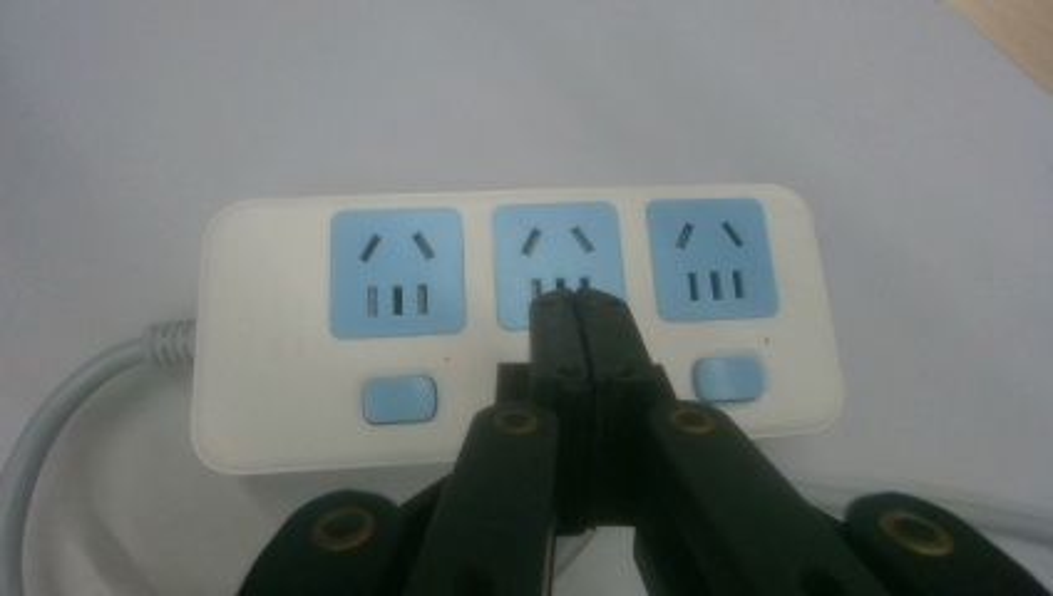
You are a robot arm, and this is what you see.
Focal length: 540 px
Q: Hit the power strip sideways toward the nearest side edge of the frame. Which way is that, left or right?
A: left
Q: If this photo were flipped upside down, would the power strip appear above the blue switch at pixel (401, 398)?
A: no
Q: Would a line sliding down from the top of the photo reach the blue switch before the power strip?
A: no
